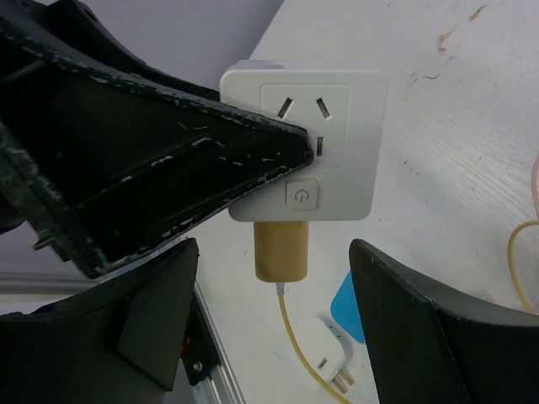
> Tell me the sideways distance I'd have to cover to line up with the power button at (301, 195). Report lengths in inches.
The lateral move that lines the hand up with the power button at (301, 195) is 0.4 inches to the right.
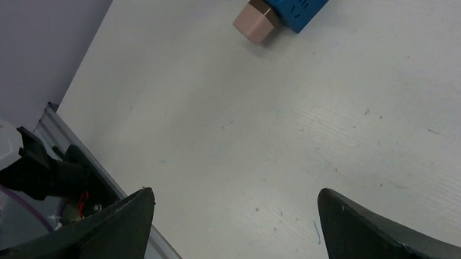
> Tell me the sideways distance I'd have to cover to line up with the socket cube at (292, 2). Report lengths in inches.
The lateral move that lines the hand up with the socket cube at (292, 2) is 2.5 inches to the right.
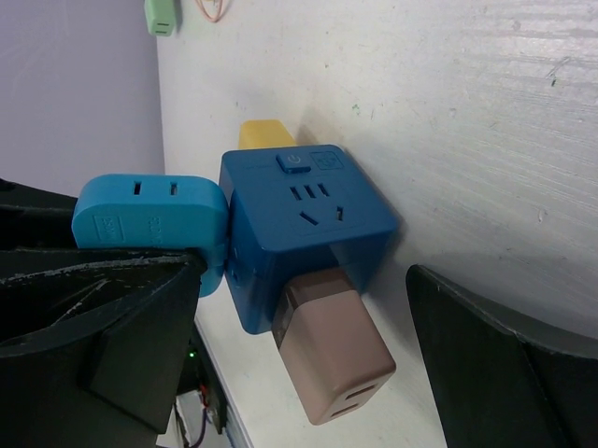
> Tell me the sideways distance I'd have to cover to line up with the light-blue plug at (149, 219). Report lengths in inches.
The lateral move that lines the hand up with the light-blue plug at (149, 219) is 2.2 inches to the left.
